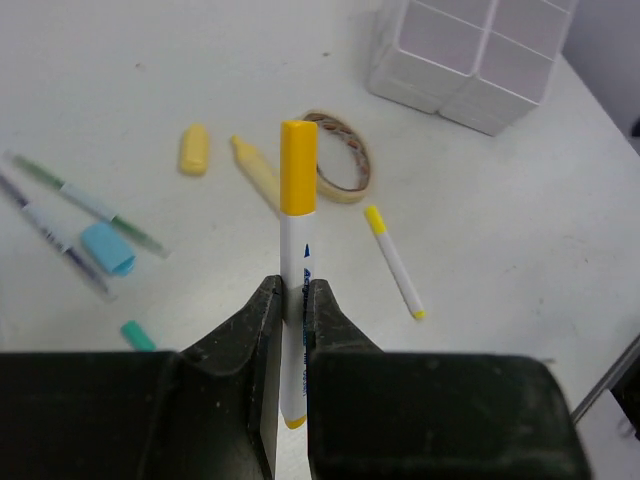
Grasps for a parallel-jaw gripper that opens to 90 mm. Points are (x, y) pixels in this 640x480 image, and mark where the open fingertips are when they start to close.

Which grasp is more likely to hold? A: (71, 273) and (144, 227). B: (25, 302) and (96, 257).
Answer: A

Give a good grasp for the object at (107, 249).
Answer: [[82, 266], [135, 234]]

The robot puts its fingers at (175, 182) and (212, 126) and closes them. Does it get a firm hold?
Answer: Yes

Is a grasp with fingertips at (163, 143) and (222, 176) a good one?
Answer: Yes

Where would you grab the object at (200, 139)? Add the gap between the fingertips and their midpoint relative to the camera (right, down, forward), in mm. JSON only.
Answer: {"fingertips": [[170, 149], [219, 155]], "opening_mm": 44, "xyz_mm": [-110, -85, 367]}

